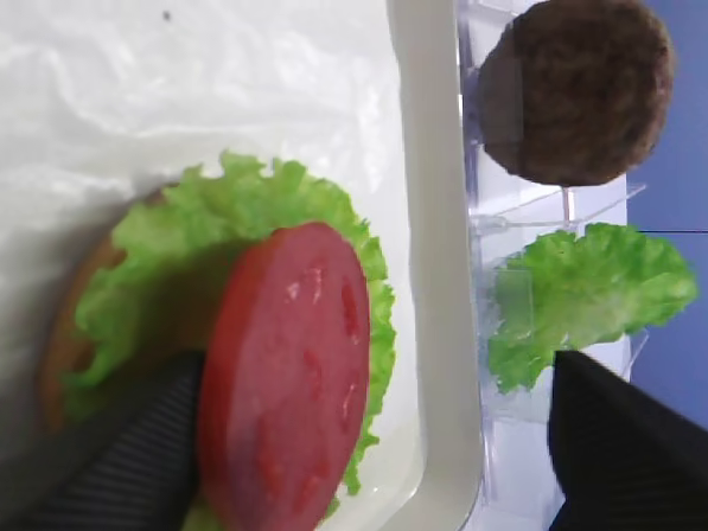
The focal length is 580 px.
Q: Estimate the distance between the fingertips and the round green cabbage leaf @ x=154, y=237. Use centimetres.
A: 6.0
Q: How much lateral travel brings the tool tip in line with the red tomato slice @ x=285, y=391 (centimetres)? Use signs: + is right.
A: -2.1
